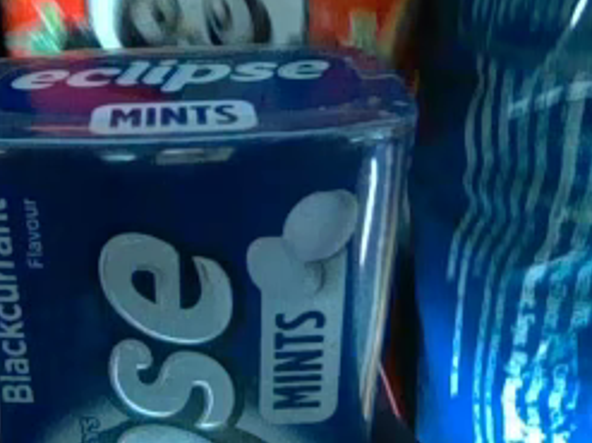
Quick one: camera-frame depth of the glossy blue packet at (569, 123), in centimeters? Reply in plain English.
Somewhere near 8.9cm.
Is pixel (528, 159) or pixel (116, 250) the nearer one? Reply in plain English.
Pixel (116, 250).
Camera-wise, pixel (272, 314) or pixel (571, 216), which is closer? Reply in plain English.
Pixel (272, 314) sits closer.
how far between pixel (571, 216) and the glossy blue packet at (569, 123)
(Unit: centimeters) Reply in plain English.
1.2cm or so.
